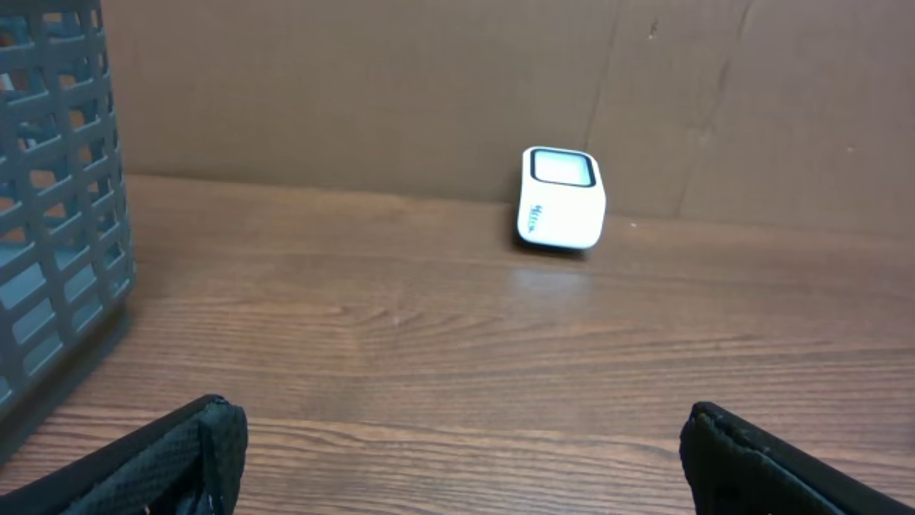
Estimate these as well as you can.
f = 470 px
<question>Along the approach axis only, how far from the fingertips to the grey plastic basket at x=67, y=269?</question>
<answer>About 16.3 cm along the axis.</answer>
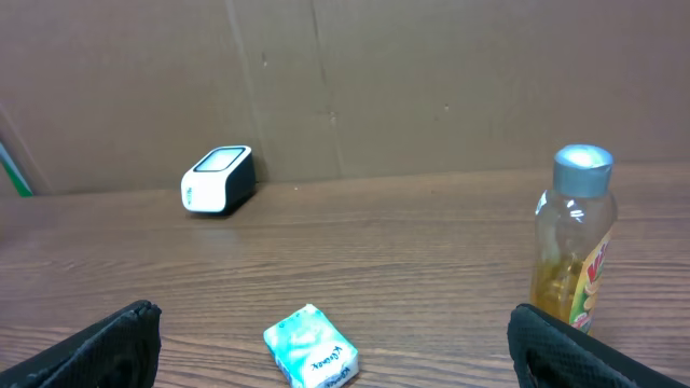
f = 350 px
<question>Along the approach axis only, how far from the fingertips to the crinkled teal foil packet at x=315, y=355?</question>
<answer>About 12.3 cm along the axis.</answer>
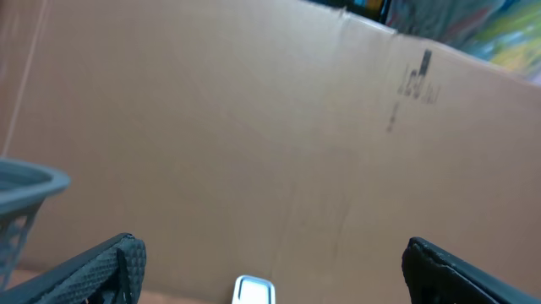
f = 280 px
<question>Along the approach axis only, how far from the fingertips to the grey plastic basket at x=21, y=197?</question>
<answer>About 14.7 cm along the axis.</answer>
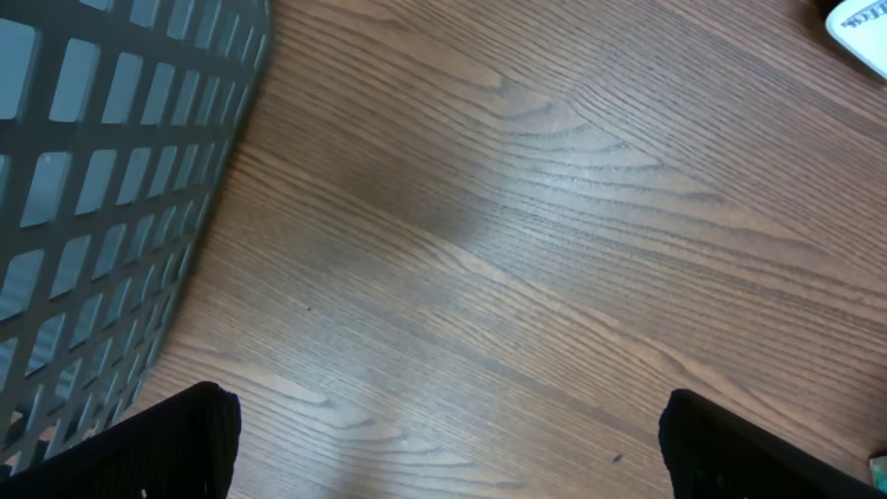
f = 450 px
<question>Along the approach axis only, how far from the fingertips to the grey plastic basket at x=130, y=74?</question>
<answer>About 10.1 cm along the axis.</answer>
